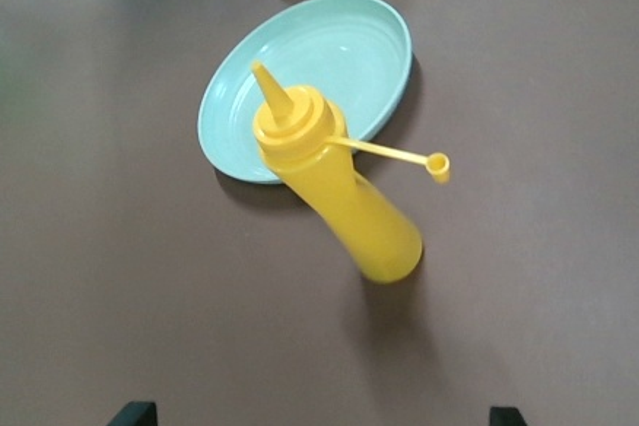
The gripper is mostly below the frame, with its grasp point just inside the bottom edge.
Does the mint-green plate seen at <340, 43> lie closer than 800 mm to the tips of the claw?
A) Yes B) No
A
In the wrist camera image, what side-to-side and up-down translation aligns the tool tip with the yellow bottle seen at <298, 126>?
A) 19 mm to the left / 88 mm up B) 19 mm to the left / 88 mm down
A
What is the remaining forward travel for the fingers to reach the yellow bottle seen at <298, 126>?
A) 53 mm B) 26 mm C) 108 mm D) 13 mm
C
